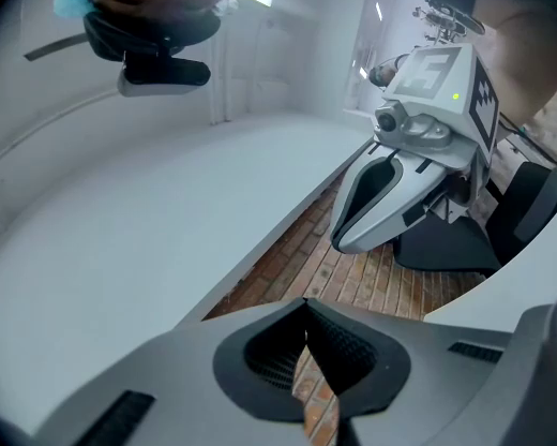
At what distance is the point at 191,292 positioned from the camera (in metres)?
0.39

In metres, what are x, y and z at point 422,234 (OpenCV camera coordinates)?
(0.642, 0.056, 0.556)

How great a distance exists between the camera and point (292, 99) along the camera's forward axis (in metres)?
2.52

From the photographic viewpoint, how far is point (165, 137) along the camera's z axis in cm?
120.1

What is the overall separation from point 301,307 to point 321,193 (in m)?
0.96

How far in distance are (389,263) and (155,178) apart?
123.0 cm

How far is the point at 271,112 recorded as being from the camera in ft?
7.40

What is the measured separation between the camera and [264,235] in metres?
0.54

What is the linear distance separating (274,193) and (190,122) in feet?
5.27

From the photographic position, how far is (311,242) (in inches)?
27.74

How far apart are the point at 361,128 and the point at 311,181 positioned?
8.037 ft

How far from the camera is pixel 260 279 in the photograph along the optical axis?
573mm

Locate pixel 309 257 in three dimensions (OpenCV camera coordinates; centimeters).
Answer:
(12.4, 14.5, 65.0)

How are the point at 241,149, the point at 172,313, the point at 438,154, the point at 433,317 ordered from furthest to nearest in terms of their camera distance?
1. the point at 241,149
2. the point at 433,317
3. the point at 172,313
4. the point at 438,154

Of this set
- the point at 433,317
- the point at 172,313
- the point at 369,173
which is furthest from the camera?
the point at 433,317

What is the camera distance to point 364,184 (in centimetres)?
13.7

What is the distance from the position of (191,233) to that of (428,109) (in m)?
0.61

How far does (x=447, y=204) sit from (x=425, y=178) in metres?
0.07

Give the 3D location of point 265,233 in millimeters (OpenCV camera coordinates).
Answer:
(-45, 34, 547)

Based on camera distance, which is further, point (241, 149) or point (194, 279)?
point (241, 149)

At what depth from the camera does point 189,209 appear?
1.968ft

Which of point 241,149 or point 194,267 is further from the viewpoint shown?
point 241,149

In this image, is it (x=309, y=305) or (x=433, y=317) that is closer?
(x=309, y=305)
